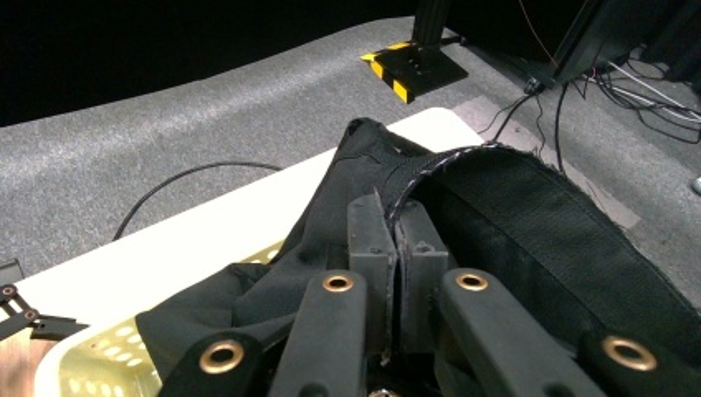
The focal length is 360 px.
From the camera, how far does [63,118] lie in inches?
51.85

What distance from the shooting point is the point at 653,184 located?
4.219 feet

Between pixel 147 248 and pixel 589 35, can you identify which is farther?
pixel 589 35

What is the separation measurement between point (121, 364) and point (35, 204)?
118.7 centimetres

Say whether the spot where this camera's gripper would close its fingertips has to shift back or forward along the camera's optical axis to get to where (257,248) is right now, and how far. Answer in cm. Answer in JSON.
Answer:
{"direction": "forward", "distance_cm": 13.8}

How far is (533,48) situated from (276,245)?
149.1 cm

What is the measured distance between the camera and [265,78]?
1512 mm

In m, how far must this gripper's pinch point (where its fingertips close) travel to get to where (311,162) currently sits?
0.29

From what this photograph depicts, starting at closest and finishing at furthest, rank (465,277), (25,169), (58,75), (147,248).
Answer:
1. (465,277)
2. (147,248)
3. (58,75)
4. (25,169)

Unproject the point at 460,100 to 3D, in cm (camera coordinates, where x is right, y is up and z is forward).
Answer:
(47.1, 42.1, 151.4)

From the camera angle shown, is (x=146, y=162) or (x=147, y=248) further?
(x=146, y=162)

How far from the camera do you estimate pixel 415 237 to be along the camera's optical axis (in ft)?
0.28

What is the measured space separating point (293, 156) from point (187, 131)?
40.8 cm

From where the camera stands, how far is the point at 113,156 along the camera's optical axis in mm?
1229

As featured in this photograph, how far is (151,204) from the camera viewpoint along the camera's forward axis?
1.13 m

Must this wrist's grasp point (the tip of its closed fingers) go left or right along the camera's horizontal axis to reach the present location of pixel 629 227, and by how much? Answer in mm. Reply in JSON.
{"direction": "right", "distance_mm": 916}

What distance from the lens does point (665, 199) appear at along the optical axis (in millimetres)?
1249

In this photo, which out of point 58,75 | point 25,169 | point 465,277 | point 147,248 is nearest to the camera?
point 465,277

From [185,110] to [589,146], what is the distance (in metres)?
1.57

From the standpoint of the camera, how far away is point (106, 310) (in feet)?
0.99

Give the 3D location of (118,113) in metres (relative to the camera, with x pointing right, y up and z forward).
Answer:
(-0.871, 0.326, 1.345)

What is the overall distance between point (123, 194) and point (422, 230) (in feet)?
4.24

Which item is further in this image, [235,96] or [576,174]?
[235,96]

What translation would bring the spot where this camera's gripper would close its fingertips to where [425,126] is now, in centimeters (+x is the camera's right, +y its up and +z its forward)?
(8.6, 9.9, 33.5)

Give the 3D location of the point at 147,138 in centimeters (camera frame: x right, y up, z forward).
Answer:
(-72.4, 22.2, 128.6)

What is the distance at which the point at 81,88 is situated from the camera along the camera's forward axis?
43.83 inches

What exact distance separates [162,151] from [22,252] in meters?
0.49
